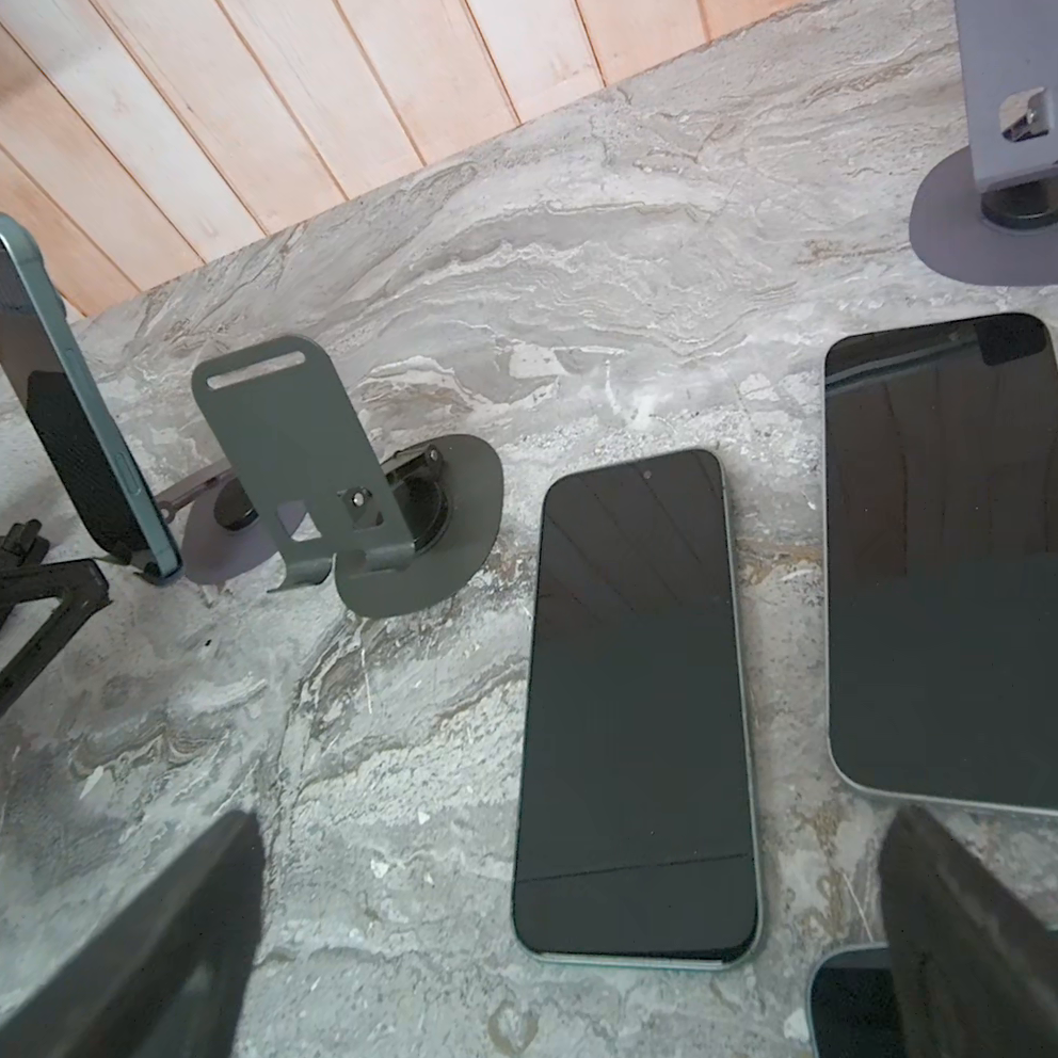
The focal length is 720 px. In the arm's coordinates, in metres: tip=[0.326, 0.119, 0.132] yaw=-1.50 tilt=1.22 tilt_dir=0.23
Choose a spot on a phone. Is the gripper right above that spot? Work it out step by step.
Phone: at (636, 871)
Going straight down, the gripper lands at: (762, 967)
Gap right in the picture ≈ -0.029 m
Gap up in the picture ≈ 0.021 m
Picture right, in the arm's axes = (cos(yaw), sin(yaw)) = (cos(-1.50), sin(-1.50)) = (0.071, -0.997)
Picture up, in the arm's axes = (-sin(yaw), cos(yaw)) = (0.997, 0.071)
Move = gap right × picture right + gap up × picture up = -0.029 × (0.071, -0.997) + 0.021 × (0.997, 0.071) = (0.019, 0.030) m
New position = tip + move = (0.326, 0.119) + (0.019, 0.030) = (0.345, 0.149) m
Distance to move = √(0.019² + 0.030²) = 0.036 m
Lined up (within 0.02 m)? 0.036 ≥ 0.02, so no
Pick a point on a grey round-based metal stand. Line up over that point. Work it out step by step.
Grey round-based metal stand: at (395, 592)
Going straight down, the gripper lands at: (762, 967)
Gap right in the picture ≈ -0.125 m
Gap up in the picture ≈ 0.126 m
Picture right, in the arm's axes = (cos(yaw), sin(yaw)) = (cos(-1.50), sin(-1.50)) = (0.071, -0.997)
Picture up, in the arm's axes = (-sin(yaw), cos(yaw)) = (0.997, 0.071)
Move = gap right × picture right + gap up × picture up = -0.125 × (0.071, -0.997) + 0.126 × (0.997, 0.071) = (0.117, 0.134) m
New position = tip + move = (0.326, 0.119) + (0.117, 0.134) = (0.443, 0.253) m
Distance to move = √(0.117² + 0.134²) = 0.178 m
Lined up before the move (within 0.02 m)? 0.178 ≥ 0.02, so no
